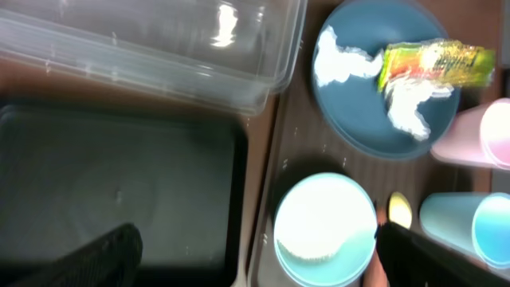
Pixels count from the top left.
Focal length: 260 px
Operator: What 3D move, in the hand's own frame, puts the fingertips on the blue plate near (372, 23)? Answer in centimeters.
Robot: right: 15.5 centimeters, up: 6.6 centimeters, forward: 31.1 centimeters
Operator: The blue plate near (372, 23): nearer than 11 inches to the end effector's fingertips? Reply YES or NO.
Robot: NO
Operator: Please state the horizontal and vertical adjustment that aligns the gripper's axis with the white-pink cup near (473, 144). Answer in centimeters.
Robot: right: 24.9 centimeters, down: 5.8 centimeters
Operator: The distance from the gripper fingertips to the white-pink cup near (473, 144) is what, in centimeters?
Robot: around 32.1 centimeters
